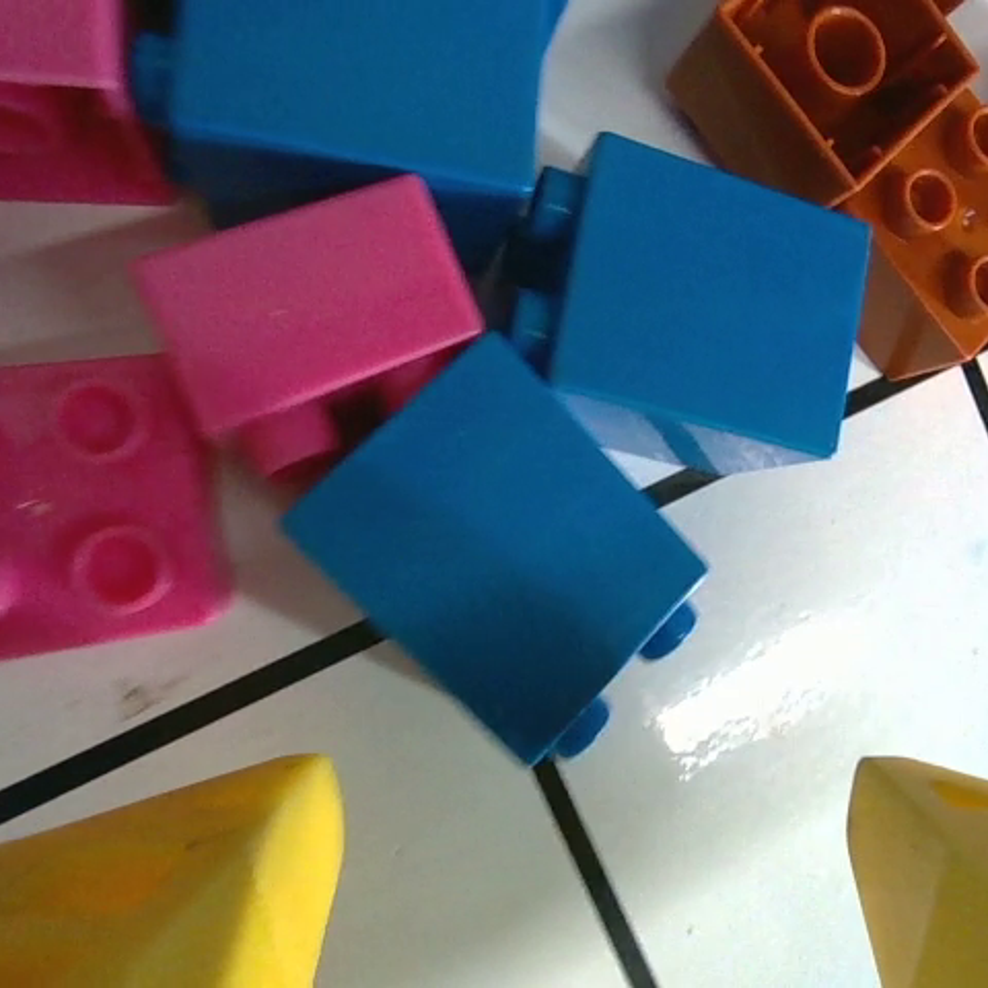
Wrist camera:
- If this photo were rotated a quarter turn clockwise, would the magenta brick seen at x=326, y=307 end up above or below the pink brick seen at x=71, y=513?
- Below.
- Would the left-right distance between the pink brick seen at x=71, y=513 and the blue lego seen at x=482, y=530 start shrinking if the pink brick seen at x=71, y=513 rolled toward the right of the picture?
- Yes.
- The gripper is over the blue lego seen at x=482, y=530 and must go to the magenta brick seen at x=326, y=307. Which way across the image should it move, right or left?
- Left.
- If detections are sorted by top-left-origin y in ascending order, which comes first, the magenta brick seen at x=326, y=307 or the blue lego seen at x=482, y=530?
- The magenta brick.
